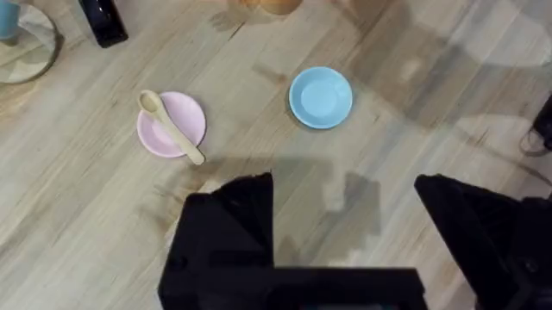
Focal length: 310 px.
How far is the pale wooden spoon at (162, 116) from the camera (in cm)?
36.7
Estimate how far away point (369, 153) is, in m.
0.40
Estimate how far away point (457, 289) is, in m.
0.39
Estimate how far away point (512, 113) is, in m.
0.42
